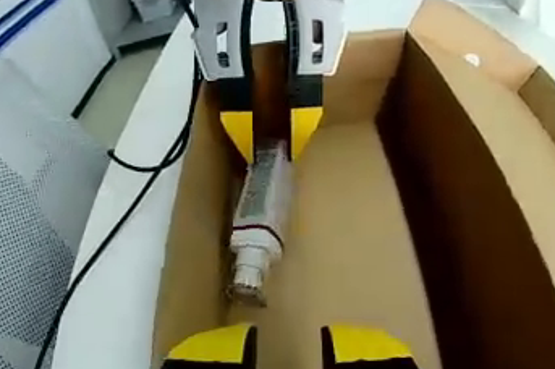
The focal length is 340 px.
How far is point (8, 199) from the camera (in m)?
0.224
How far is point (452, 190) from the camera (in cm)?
18.9
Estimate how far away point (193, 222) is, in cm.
16.9
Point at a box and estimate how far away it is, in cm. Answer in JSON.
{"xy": [466, 222], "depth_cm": 17.0}
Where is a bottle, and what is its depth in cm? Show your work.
Pixel: (264, 199)
Edge pixels: (235, 217), (284, 225)
Span in pixels = √((284 - 235)² + (225 - 217)²) = 50 px
Actual span ≈ 3.0 cm
Depth = focal length × actual span / span in pixels = 340 × 3.0 / 50 = 20.4 cm
